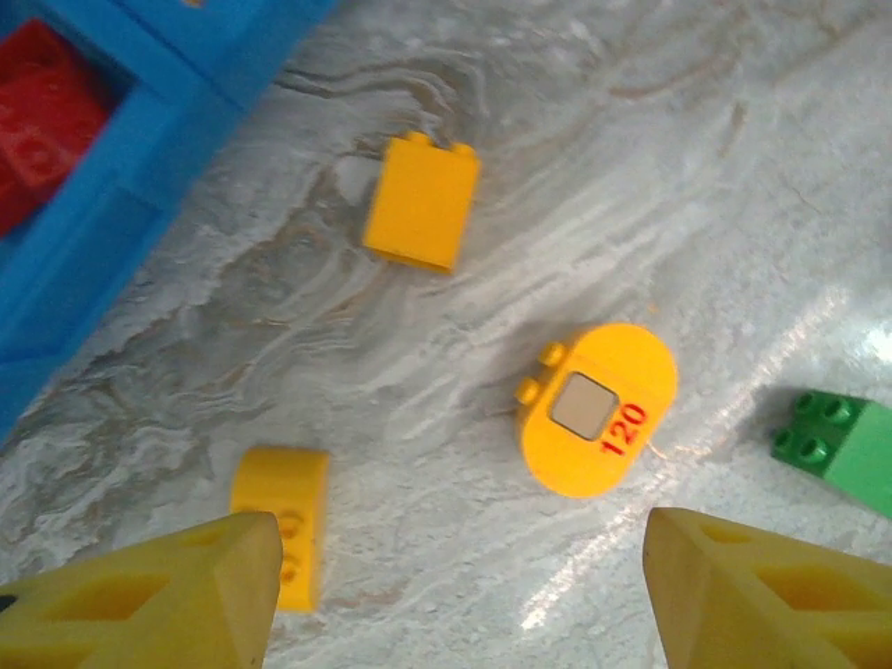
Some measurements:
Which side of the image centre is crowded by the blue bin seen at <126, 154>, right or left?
Left.
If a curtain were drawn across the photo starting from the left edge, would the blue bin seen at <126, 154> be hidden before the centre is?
Yes.
